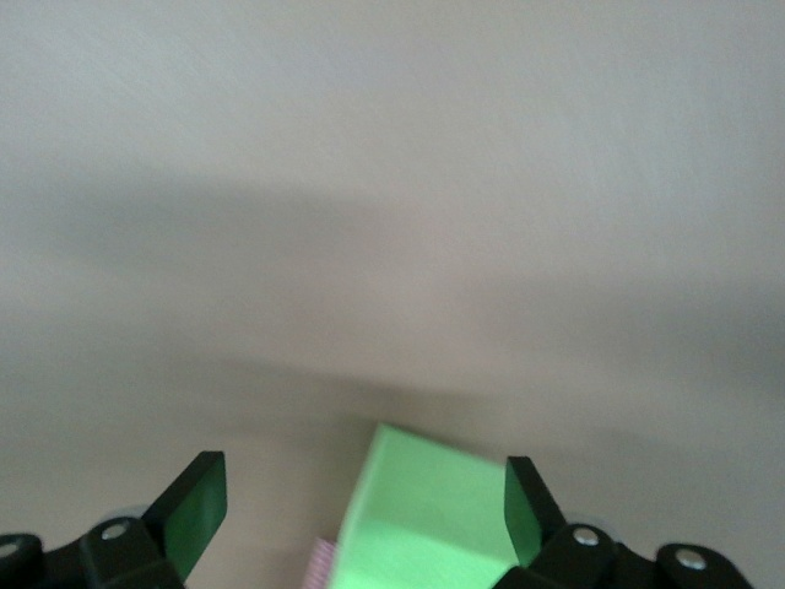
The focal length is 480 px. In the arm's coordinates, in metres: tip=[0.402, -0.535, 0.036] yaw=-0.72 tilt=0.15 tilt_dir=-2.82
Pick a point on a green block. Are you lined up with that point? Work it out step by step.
Green block: pixel (423, 524)
Going straight down, the gripper lands at: (366, 479)
Offset right in the picture ~ 0.019 m
Offset up in the picture ~ -0.008 m
Picture right, in the arm's axes = (cos(yaw), sin(yaw)) = (cos(-0.72), sin(-0.72)) = (0.752, -0.659)
Picture up, in the arm's axes = (-sin(yaw), cos(yaw)) = (0.659, 0.752)
Move = offset right * picture right + offset up * picture up = 0.019 * (0.752, -0.659) + (-0.008) * (0.659, 0.752) = (0.009, -0.019) m
New position = tip + move = (0.402, -0.535) + (0.009, -0.019) = (0.411, -0.554) m
Distance to move = sqrt(0.009**2 + (-0.019)**2) = 0.021 m
Lined up (within 0.02 m)? 0.021 >= 0.02, so no
